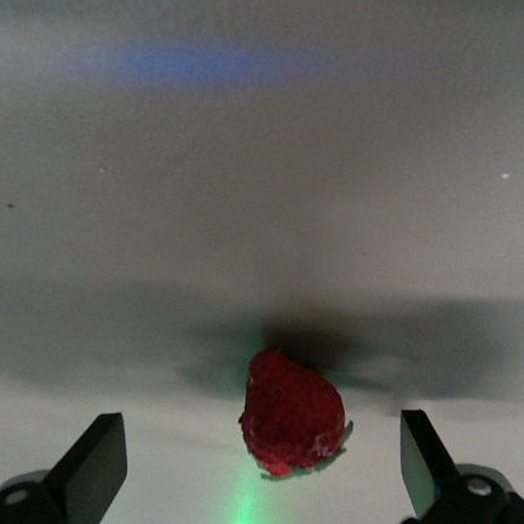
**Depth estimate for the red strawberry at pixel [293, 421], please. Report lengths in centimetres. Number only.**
13

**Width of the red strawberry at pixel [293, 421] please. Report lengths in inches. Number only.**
1

